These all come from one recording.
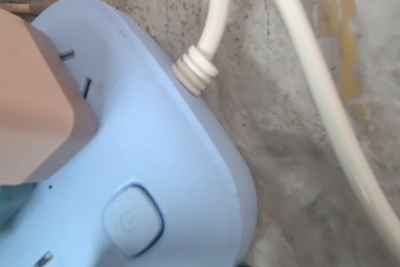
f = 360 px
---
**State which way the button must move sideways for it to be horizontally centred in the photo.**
right

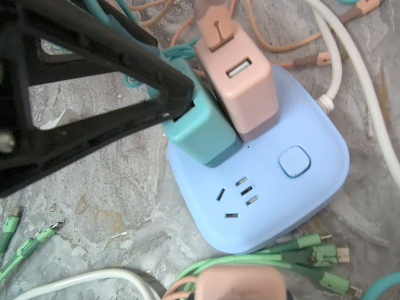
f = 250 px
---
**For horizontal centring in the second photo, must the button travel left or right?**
left

